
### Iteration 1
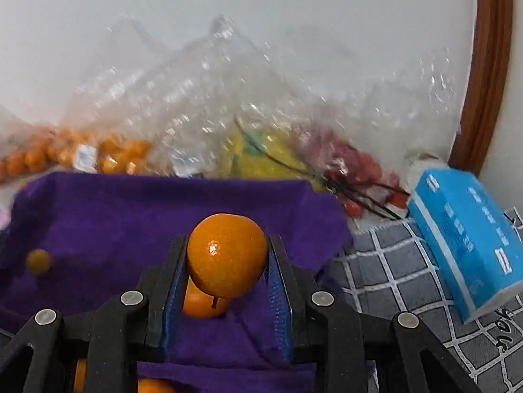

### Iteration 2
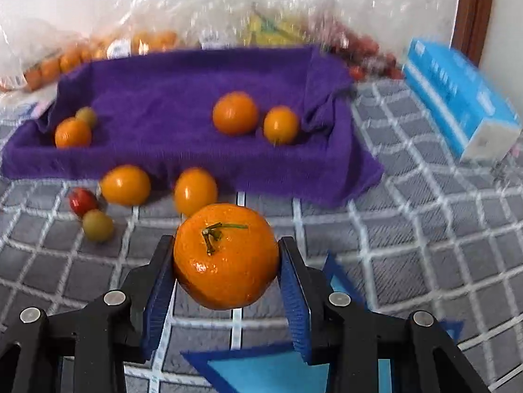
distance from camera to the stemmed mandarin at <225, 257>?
~0.095 metres.
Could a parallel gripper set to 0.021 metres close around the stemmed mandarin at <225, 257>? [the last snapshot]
No.
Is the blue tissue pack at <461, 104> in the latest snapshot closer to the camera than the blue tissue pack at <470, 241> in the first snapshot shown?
No.
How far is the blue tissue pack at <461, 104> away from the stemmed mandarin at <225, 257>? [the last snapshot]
~0.273 metres.
